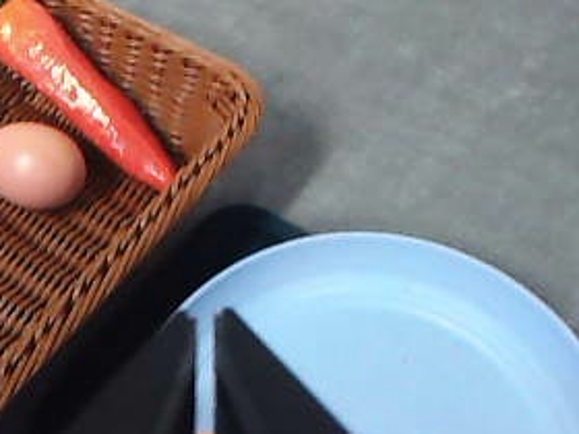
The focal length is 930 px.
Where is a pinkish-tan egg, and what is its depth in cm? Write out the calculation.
Position in the image: (34, 168)
Opposite edges: (15, 201), (52, 127)
Apparent size = sqrt((52 - 15)**2 + (201 - 127)**2) = 83 px
Actual size ~ 4.2 cm
Distance = focal length * actual size / apparent size = 930 * 4.2 / 83 = 47.1 cm
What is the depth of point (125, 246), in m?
0.41
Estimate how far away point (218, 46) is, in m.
0.58
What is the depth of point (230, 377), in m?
0.10
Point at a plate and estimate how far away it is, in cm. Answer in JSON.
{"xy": [462, 383], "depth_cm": 40.0}
